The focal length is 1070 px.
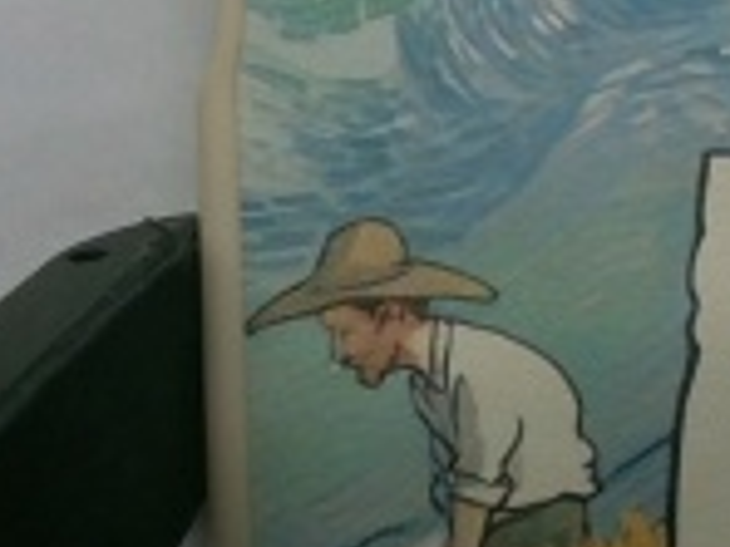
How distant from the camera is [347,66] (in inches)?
3.28

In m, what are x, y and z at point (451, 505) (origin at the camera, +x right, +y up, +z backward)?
(0.007, -0.016, -0.078)

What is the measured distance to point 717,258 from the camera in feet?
0.251

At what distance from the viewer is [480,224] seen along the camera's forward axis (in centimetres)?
8.0

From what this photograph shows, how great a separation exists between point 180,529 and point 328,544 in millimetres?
12

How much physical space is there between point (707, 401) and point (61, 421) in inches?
1.69

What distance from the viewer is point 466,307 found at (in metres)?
0.079

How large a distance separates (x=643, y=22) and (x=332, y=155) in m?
0.026

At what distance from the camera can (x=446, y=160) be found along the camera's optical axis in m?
0.081

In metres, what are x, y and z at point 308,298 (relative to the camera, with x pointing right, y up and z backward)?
(-0.004, -0.002, -0.082)

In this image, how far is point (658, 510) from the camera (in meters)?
0.075

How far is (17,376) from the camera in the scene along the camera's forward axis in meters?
0.068

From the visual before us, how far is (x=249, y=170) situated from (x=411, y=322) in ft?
0.058

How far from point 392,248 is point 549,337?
13 millimetres

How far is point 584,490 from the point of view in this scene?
76 mm

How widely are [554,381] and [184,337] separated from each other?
0.090 feet

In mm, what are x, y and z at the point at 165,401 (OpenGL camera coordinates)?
(-13, -9, -81)

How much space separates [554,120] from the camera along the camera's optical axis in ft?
0.262
